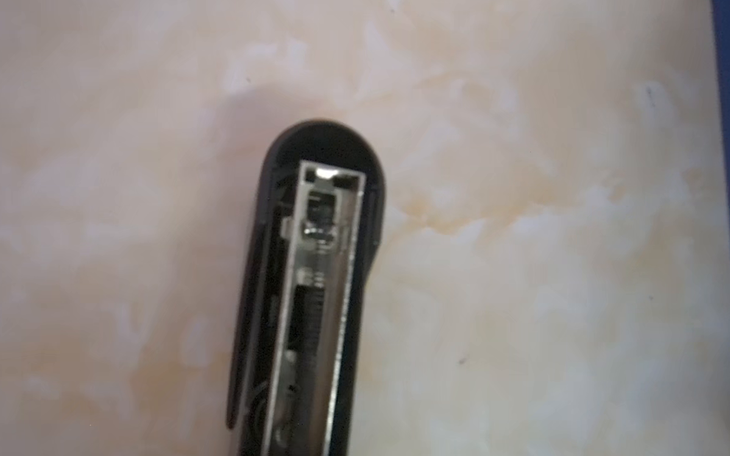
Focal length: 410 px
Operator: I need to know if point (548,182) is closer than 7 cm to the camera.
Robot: No.
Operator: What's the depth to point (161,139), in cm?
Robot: I'd estimate 10.3 cm.
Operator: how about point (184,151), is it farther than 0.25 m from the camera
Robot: No.
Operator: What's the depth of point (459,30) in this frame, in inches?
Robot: Estimated at 5.4 in.
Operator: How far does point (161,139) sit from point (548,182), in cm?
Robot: approx 11.2 cm
